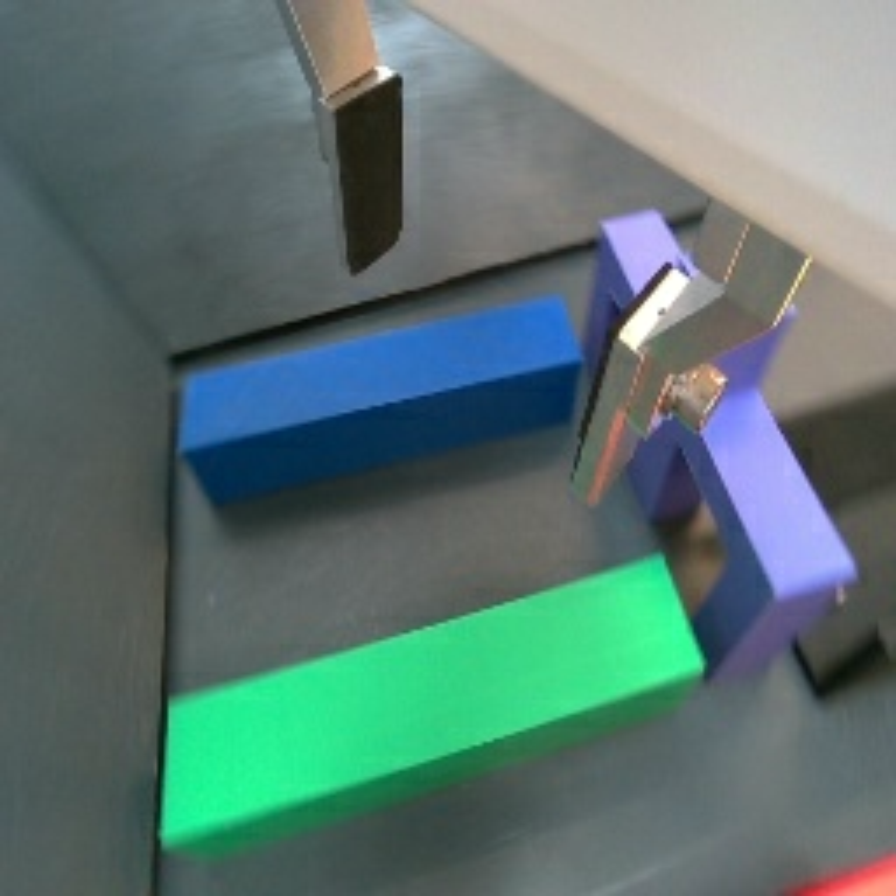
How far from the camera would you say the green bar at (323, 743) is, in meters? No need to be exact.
0.20 m
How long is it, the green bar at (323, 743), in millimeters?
198 mm
